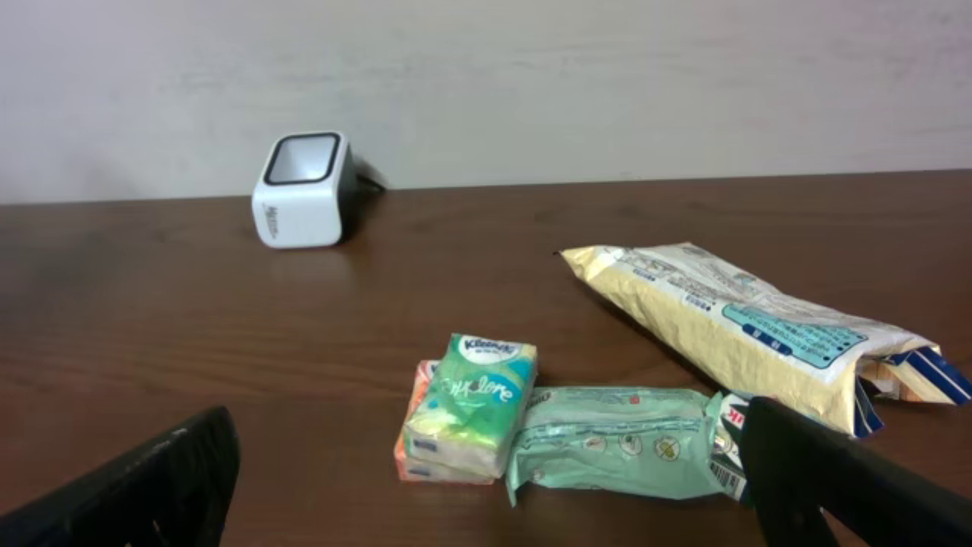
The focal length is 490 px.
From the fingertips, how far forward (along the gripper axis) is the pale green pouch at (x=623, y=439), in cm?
Close to 11.9 cm.
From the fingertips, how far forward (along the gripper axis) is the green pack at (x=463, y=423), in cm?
Close to 11.6 cm.
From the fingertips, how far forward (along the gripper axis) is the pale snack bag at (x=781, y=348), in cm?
Close to 13.7 cm.
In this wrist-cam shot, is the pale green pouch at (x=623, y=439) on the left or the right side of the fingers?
Right!
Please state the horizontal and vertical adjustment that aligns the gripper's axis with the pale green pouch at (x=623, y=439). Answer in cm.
In the tool frame, pointing the fingers straight at the pale green pouch at (x=623, y=439) calls for a shift of 7.1 cm right and 10.9 cm down.
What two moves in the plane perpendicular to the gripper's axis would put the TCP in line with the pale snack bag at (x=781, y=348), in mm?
The in-plane displacement from the gripper axis to the pale snack bag at (x=781, y=348) amounts to 150 mm right and 66 mm down.
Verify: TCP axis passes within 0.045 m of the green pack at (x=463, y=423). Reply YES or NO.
NO
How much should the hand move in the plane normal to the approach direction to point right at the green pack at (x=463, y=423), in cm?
To line the gripper up with the green pack at (x=463, y=423) in its own frame, it should move 0.9 cm left and 9.6 cm down.
